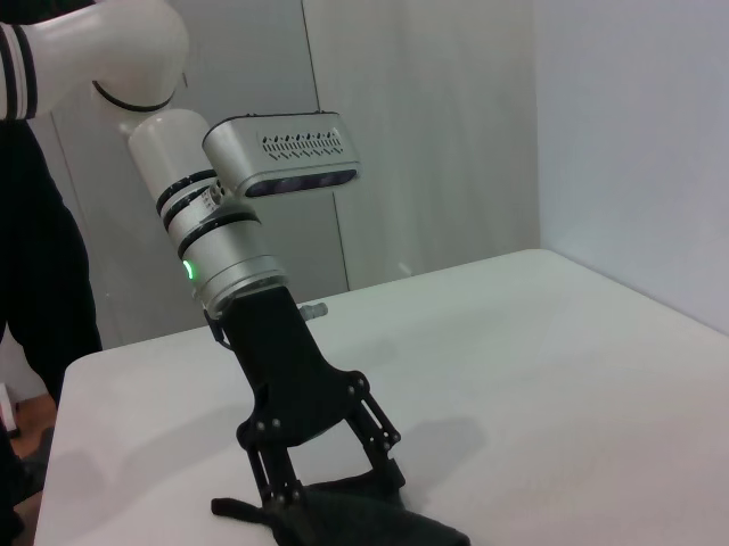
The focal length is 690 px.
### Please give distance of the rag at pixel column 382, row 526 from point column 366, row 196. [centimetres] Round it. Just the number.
156

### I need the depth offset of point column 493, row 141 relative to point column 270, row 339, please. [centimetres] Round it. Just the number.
80

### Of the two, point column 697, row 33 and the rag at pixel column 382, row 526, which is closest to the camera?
rag at pixel column 382, row 526

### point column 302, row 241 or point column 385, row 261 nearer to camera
point column 385, row 261

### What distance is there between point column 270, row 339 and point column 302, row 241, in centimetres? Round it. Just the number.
183

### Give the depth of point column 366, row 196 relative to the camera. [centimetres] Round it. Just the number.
192

